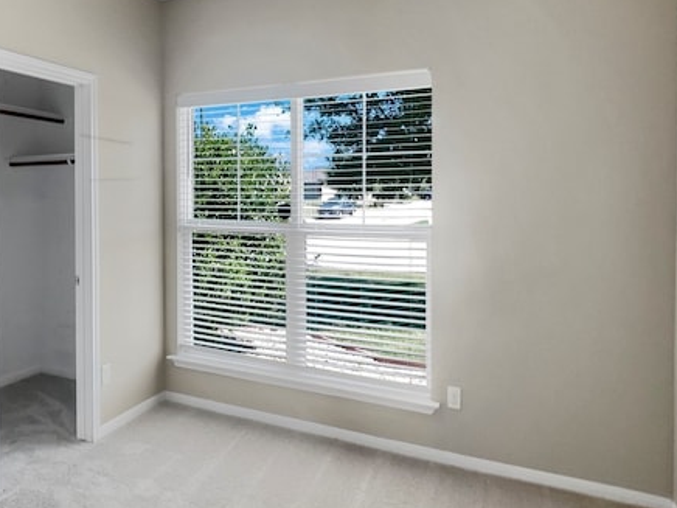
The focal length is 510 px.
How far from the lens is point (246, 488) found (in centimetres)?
247

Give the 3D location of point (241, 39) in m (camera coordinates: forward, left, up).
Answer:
(3.05, 0.60, 1.33)

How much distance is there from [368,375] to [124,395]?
1.53 m

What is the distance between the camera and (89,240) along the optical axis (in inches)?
113

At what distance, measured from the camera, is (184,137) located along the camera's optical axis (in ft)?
10.9

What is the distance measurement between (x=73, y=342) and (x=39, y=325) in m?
0.34

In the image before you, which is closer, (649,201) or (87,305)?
(649,201)

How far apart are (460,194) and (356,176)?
592mm

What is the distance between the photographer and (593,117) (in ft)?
7.71

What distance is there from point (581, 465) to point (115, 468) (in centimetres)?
230

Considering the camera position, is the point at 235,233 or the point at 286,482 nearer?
the point at 286,482

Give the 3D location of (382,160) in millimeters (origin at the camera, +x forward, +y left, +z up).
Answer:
(2790, -239, 518)

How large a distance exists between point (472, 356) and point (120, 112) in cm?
247

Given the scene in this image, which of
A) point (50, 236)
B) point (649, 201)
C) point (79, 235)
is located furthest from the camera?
point (50, 236)

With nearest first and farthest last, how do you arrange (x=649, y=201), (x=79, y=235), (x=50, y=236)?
(x=649, y=201) < (x=79, y=235) < (x=50, y=236)

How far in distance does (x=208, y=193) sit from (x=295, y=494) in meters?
1.88

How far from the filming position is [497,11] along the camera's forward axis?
2.47m

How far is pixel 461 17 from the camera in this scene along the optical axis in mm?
2542

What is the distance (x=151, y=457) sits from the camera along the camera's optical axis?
2748 millimetres

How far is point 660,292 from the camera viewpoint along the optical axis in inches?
91.3

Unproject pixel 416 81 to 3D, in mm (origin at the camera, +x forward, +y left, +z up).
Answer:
(2674, -412, 919)

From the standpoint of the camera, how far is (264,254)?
3161mm
